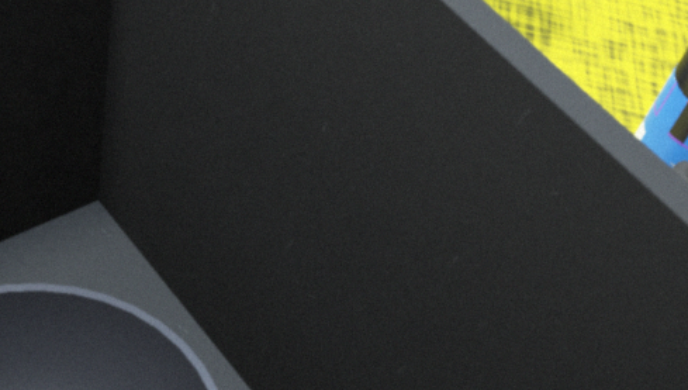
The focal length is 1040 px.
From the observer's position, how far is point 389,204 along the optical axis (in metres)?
0.295

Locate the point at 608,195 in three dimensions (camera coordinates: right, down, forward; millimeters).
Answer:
(59, 0, 229)

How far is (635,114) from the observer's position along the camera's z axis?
583mm

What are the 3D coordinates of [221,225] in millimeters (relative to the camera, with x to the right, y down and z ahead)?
(-44, 11, 380)

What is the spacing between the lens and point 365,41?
0.274 metres

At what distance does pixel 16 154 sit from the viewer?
1.322 ft

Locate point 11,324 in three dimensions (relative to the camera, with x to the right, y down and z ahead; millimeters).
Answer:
(-116, 45, 377)

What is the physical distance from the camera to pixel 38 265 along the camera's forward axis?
0.433 metres

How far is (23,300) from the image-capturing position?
0.373 m

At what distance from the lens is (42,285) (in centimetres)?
37.3

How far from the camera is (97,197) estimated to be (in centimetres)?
45.8

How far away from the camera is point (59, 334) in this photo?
0.382 meters
